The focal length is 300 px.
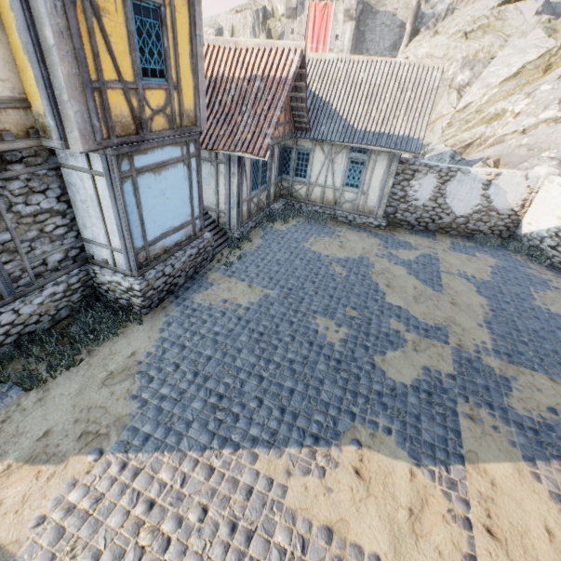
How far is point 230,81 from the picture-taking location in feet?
32.5

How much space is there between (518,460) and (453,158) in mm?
21221

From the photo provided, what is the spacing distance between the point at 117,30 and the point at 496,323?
11.5 m

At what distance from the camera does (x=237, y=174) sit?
1037 cm

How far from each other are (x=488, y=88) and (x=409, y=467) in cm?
3350

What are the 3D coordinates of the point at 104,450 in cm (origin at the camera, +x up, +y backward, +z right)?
(-285, -494, -295)

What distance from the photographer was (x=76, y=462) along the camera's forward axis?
4.75m

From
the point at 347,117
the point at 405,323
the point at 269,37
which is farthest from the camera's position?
the point at 269,37

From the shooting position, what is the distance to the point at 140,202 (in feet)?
22.2

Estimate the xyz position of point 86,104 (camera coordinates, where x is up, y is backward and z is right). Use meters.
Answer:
(3.08, -5.14, -3.41)

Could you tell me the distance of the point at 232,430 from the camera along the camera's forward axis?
544cm

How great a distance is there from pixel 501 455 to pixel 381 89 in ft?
42.7

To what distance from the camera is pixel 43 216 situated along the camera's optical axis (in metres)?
6.37

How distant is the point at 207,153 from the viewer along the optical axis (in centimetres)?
1026

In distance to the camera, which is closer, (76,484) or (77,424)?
(76,484)

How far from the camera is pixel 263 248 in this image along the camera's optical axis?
37.1ft

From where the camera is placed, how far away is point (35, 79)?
4.77m

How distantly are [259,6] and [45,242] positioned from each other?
53.7 meters

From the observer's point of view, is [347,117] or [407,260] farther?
[347,117]

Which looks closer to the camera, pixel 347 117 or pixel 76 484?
pixel 76 484

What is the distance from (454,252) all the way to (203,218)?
33.6ft

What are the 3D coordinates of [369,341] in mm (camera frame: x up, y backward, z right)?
(-1576, -7694, 2286)

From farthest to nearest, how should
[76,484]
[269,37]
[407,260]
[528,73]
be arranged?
1. [269,37]
2. [528,73]
3. [407,260]
4. [76,484]
